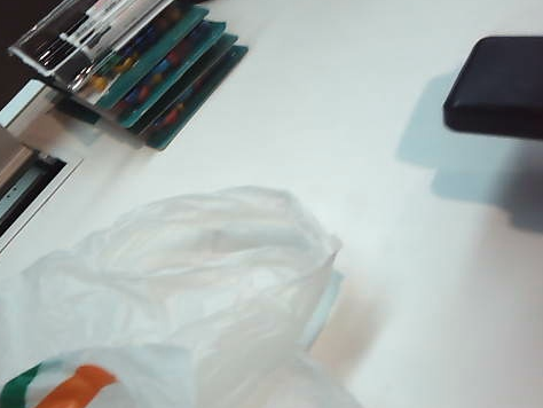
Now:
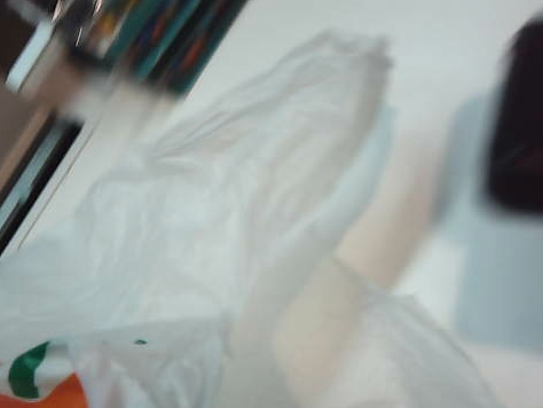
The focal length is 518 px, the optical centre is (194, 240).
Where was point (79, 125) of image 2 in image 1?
[59, 166]
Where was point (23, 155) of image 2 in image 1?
[0, 188]
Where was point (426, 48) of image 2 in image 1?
[369, 130]
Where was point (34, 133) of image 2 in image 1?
[14, 170]
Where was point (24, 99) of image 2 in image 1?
[9, 138]
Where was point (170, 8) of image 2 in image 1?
[157, 75]
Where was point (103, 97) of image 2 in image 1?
[86, 144]
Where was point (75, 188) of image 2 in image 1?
[48, 220]
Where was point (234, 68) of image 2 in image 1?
[208, 130]
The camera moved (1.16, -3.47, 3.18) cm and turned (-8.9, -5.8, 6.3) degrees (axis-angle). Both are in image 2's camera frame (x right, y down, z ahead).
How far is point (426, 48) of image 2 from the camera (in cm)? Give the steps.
Same point in image 1: (369, 130)
Lens distortion: small
Corrected for the turn = (369, 130) rotated by (8.9, 5.8, -6.3) degrees = (421, 12)
Parallax in y = 12 - 48 = -36 px
Pixels from centre = 12 - 240 = -228 px
Depth = (focal length * move down - pixels from centre * move ahead) / parallax = (518 * (-3.47) - (-228) * 3.18) / (-36) = (-1797.46 - (-725.04)) / (-36) = -1072.42 / (-36) = 29.8 cm
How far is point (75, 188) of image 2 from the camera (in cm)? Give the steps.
Same point in image 1: (48, 220)
Lens distortion: small
Corrected for the turn = (48, 220) rotated by (8.9, 5.8, -6.3) degrees = (96, 153)
Parallax in y = 153 - 188 = -35 px
Pixels from centre = 153 - 240 = -87 px
Depth = (focal length * move down - pixels from centre * move ahead) / parallax = (518 * (-3.47) - (-87) * 3.18) / (-35) = (-1797.46 - (-276.66)) / (-35) = -1520.8 / (-35) = 43.5 cm
